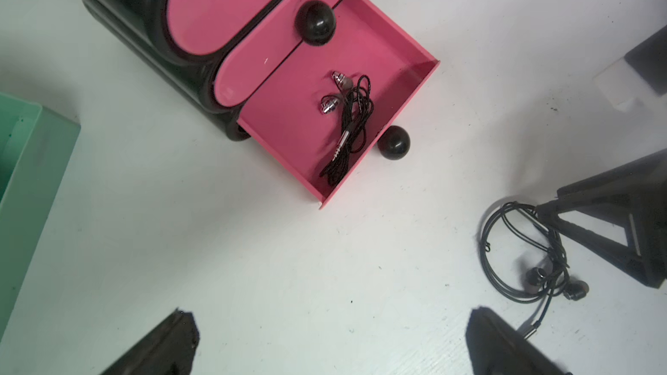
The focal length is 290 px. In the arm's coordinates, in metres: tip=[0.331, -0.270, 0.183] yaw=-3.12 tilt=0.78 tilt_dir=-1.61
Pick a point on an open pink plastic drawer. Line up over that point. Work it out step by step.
Open pink plastic drawer: at (292, 120)
Going straight down, the gripper lands at: (324, 281)
Offset right in the image ≈ -0.032 m
Offset up in the image ≈ 0.142 m
Image right, in the arm's axes = (cos(yaw), sin(yaw)) = (cos(-3.12), sin(-3.12)) = (-1.000, -0.022)
Image up, in the arm's axes = (-sin(yaw), cos(yaw)) = (0.022, -1.000)
Move = offset right × image right + offset up × image up = -0.032 × (-1.000, -0.022) + 0.142 × (0.022, -1.000) = (0.035, -0.141) m
New position = tip + move = (0.331, -0.270) + (0.035, -0.141) = (0.366, -0.411) m
Length of the move = √(0.035² + (-0.141)²) = 0.145 m
Lined up to begin with (within 0.02 m)? 0.145 ≥ 0.02, so no
